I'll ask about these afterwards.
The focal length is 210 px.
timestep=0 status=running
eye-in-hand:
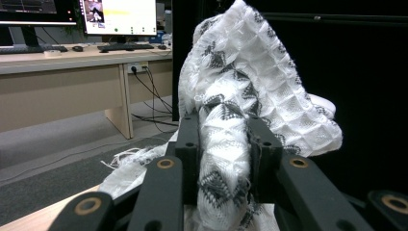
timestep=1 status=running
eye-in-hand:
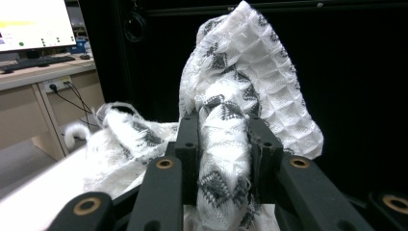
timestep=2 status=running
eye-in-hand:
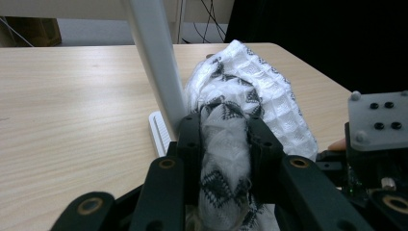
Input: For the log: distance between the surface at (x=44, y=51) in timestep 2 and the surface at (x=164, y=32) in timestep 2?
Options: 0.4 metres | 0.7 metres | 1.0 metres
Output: 0.4 metres
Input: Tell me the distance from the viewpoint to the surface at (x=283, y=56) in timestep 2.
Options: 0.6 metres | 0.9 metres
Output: 0.6 metres
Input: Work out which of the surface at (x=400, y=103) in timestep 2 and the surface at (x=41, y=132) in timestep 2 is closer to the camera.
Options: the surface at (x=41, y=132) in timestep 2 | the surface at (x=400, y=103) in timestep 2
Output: the surface at (x=400, y=103) in timestep 2
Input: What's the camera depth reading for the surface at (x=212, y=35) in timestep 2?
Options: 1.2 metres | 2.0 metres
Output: 2.0 metres
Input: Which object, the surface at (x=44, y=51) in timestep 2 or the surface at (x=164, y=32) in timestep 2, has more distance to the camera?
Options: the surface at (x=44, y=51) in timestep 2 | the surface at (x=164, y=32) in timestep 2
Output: the surface at (x=44, y=51) in timestep 2
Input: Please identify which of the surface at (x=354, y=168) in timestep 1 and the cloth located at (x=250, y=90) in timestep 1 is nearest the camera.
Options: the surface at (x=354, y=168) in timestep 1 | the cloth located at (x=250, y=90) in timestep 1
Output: the cloth located at (x=250, y=90) in timestep 1
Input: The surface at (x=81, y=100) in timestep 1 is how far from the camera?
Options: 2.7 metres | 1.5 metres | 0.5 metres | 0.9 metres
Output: 1.5 metres
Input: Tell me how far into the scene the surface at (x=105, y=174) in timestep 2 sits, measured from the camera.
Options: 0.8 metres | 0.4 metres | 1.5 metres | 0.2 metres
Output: 0.2 metres
